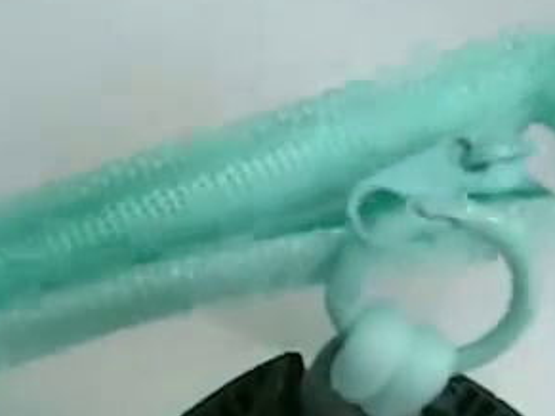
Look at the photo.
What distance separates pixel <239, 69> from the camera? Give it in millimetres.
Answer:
around 395 millimetres
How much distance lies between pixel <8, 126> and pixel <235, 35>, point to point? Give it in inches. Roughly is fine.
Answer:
around 4 inches
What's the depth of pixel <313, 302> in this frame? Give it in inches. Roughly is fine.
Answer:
around 13 inches
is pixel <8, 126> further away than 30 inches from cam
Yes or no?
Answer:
no
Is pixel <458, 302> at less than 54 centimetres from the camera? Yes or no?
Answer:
yes
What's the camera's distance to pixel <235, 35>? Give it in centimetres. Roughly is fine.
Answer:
around 40 centimetres
